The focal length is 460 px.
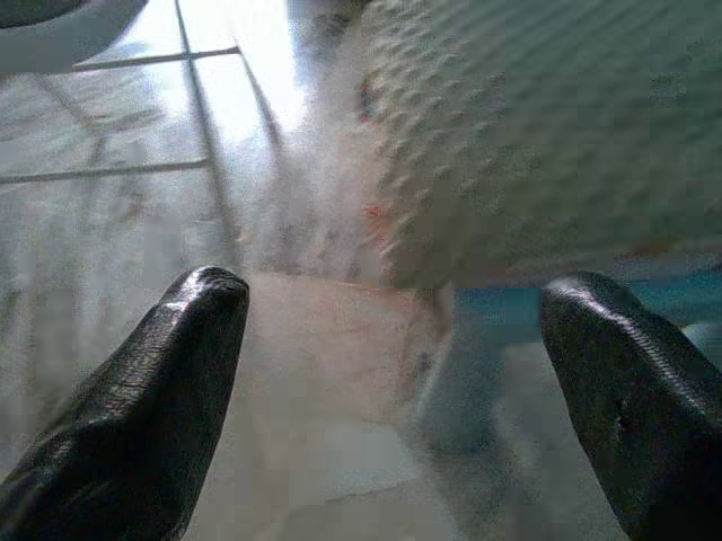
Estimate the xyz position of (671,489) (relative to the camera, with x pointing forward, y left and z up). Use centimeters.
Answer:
(6.2, -4.1, -2.9)

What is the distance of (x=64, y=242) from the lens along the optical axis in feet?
2.792

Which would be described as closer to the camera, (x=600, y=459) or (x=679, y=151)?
(x=600, y=459)

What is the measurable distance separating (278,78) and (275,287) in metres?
0.593

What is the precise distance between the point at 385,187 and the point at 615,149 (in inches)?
5.05

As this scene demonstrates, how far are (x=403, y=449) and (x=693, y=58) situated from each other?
0.479 m

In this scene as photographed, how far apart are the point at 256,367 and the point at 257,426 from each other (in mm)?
85

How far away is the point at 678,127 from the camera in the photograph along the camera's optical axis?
255 mm

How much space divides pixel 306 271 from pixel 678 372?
700 mm

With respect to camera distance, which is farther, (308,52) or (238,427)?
(308,52)

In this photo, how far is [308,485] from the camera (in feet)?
1.822

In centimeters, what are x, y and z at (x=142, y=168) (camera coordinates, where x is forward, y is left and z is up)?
(93.0, 45.8, 21.3)

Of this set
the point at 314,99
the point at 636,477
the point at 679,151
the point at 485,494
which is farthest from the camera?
the point at 314,99

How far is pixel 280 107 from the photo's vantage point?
1003mm

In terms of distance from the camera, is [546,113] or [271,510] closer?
[546,113]

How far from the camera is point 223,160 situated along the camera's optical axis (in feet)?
3.020

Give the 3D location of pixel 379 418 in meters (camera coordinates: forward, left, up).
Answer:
(0.594, -0.016, -0.189)

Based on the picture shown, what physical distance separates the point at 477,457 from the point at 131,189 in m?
0.801

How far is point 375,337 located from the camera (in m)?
0.665

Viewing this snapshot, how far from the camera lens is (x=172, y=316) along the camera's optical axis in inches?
2.99

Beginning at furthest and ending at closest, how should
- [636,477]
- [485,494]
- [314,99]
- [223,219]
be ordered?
1. [314,99]
2. [223,219]
3. [485,494]
4. [636,477]

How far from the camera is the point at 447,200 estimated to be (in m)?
0.250

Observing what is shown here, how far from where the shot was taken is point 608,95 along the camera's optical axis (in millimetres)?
265
